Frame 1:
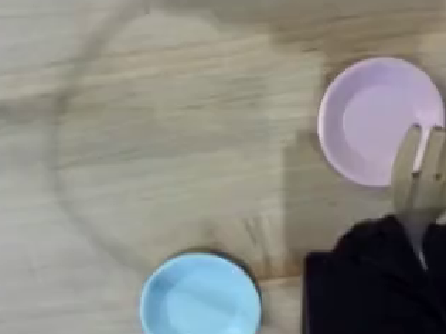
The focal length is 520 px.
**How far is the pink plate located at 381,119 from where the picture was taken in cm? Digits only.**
31.7

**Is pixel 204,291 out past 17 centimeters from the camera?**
yep

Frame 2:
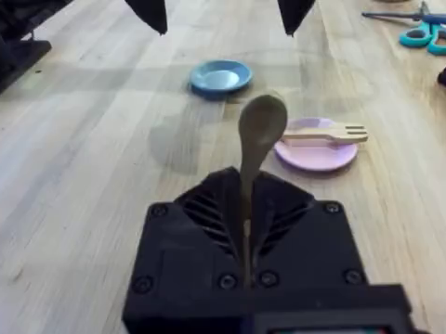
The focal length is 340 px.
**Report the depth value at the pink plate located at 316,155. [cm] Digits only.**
31.8

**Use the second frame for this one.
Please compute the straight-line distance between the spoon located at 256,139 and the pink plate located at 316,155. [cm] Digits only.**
15.1

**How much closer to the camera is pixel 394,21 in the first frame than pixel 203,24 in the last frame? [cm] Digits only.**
27.9

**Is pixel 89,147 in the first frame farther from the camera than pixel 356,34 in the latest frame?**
nope

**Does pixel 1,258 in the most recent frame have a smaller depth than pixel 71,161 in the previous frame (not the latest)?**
yep

